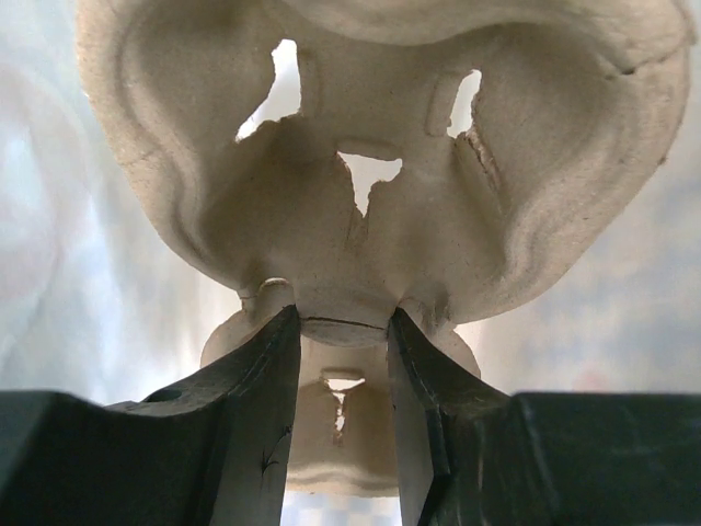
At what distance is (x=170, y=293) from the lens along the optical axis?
1.054 feet

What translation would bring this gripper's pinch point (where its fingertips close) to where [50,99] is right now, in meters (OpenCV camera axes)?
(-0.170, -0.110, 0.093)

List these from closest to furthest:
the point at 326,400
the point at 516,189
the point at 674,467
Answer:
the point at 674,467 → the point at 516,189 → the point at 326,400

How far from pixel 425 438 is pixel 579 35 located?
0.07 metres

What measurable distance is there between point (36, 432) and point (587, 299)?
9.78 inches

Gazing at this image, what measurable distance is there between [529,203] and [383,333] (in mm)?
66

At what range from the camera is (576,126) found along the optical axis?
3.45 inches

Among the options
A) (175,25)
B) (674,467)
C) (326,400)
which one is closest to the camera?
(674,467)

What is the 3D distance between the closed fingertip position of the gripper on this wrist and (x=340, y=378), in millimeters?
30

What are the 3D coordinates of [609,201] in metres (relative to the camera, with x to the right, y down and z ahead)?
(0.054, -0.013, 0.092)

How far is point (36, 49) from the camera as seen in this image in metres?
0.22

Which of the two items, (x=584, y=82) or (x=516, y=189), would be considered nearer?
(x=584, y=82)

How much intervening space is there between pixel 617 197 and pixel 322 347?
0.346 feet

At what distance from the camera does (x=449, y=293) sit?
138 mm

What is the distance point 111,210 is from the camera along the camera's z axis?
0.30m

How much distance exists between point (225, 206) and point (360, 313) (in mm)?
54

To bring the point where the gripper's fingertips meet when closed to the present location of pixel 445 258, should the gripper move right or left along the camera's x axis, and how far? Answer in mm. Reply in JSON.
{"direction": "right", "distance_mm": 33}

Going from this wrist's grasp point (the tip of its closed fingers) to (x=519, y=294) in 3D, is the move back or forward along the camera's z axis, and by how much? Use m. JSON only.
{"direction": "back", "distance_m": 0.027}

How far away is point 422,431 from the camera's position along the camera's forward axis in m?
0.06

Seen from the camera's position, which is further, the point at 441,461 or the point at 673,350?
the point at 673,350

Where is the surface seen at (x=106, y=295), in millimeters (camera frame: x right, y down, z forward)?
(-194, 27, 330)

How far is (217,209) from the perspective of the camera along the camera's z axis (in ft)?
0.39

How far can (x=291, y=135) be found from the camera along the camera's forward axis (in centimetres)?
12.8

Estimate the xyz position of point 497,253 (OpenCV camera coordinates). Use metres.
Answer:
(0.038, -0.002, 0.118)

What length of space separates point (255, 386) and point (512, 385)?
203mm

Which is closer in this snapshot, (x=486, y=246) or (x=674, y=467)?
(x=674, y=467)

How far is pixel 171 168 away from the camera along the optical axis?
3.84 inches
